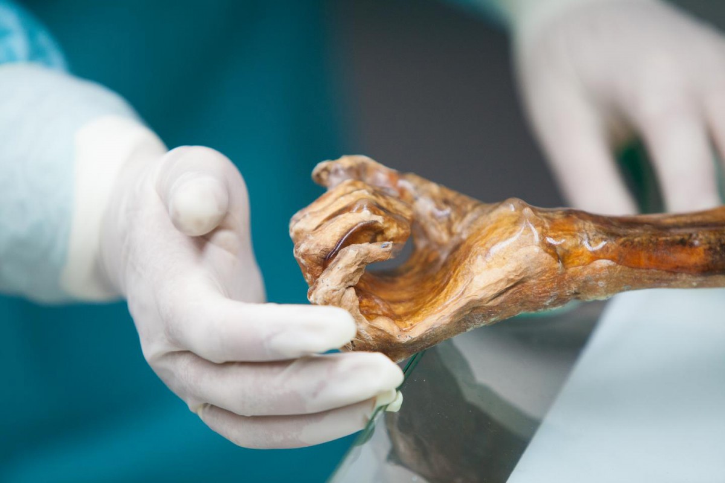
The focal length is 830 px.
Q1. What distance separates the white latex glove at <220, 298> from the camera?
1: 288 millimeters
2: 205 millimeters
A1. 1

